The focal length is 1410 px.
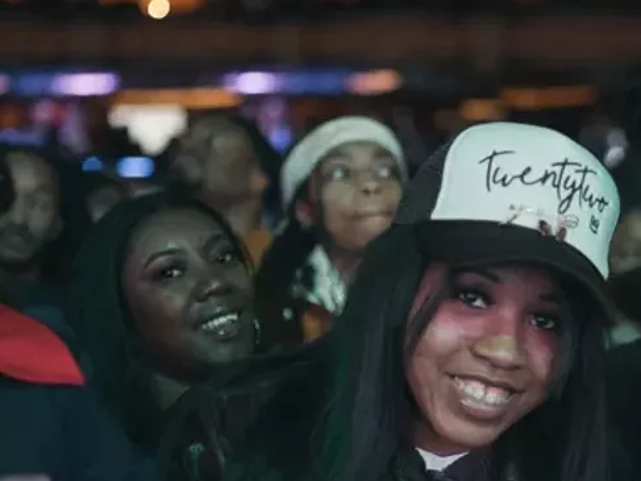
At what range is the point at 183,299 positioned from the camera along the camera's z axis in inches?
132

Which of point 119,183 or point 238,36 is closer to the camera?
point 119,183

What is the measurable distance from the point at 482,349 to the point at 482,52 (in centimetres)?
1860

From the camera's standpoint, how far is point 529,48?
20.5 meters

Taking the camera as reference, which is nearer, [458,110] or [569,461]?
[569,461]

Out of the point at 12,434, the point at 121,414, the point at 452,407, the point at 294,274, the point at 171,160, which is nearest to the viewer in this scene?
the point at 12,434

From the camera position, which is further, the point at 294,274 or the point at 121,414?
the point at 294,274

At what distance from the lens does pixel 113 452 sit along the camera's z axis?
5.70ft

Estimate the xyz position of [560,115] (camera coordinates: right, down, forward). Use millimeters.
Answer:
(3453, -1791, 20455)

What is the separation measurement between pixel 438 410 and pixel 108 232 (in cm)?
164

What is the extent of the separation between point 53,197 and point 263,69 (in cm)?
1494

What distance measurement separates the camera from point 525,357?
201 cm

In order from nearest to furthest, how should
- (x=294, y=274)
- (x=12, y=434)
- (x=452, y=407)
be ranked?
1. (x=12, y=434)
2. (x=452, y=407)
3. (x=294, y=274)

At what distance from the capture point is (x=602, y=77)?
20773 mm

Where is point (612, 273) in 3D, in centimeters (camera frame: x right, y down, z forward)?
(101, 11, 485)

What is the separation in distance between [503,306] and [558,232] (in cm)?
13

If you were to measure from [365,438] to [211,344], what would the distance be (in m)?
1.32

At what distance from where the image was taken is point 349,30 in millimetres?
20000

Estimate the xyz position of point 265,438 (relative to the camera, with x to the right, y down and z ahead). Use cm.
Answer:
(-9, 31, 219)

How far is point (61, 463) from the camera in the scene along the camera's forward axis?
5.65 ft

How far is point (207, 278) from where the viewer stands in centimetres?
337

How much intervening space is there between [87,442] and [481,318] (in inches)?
24.5

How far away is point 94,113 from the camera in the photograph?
19980 mm
